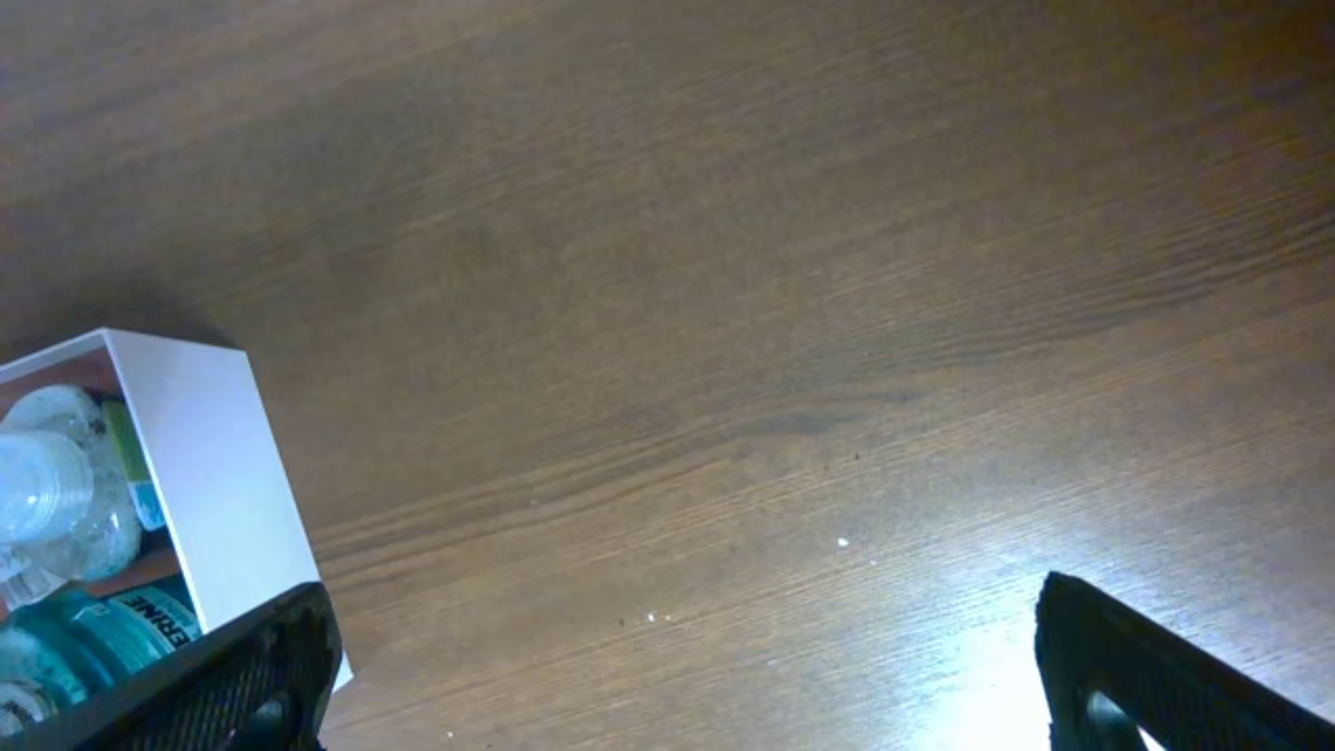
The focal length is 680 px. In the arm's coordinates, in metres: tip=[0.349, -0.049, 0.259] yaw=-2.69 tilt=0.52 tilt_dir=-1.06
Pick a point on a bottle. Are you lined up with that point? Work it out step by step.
Bottle: at (71, 524)
Spot straight below the gripper: (679, 486)
Offset right in the image ~ -0.232 m
Offset up in the image ~ -0.010 m
Image right, in the arm's axes = (cos(yaw), sin(yaw)) = (cos(-2.69), sin(-2.69)) = (-0.900, -0.436)
Image up, in the arm's axes = (-sin(yaw), cos(yaw)) = (0.436, -0.900)
Move = offset right * image right + offset up * image up = -0.232 * (-0.900, -0.436) + (-0.010) * (0.436, -0.900) = (0.204, 0.110) m
New position = tip + move = (0.349, -0.049) + (0.204, 0.110) = (0.553, 0.061) m
Length of the move = sqrt(0.204**2 + 0.110**2) = 0.232 m
Lined up (within 0.02 m)? 0.232 >= 0.02, so no
